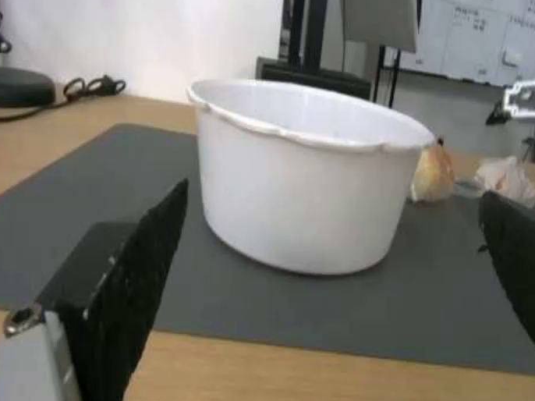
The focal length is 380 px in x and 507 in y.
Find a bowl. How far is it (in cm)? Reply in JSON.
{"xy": [303, 172], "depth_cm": 26.2}
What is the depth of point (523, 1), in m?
2.795
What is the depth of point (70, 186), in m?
0.368
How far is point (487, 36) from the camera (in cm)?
284.3
